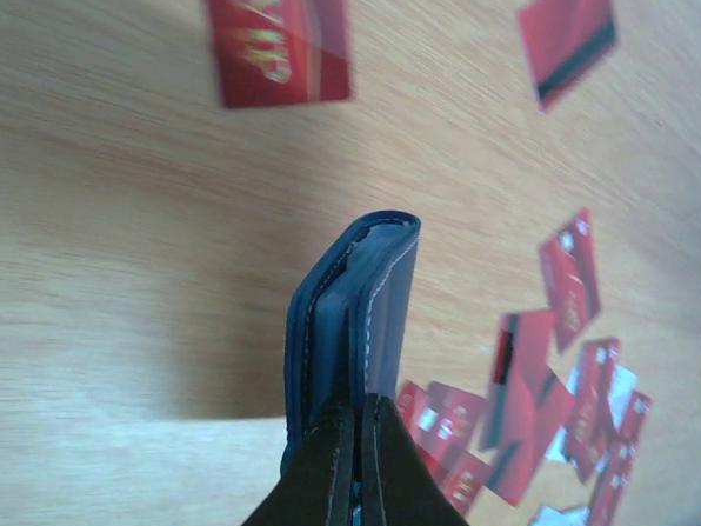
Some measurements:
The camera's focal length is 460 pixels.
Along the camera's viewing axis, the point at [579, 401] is 33.3 cm out.
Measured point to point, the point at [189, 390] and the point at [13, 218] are 7.7 cm apart.
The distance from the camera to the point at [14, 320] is 12.9 cm.
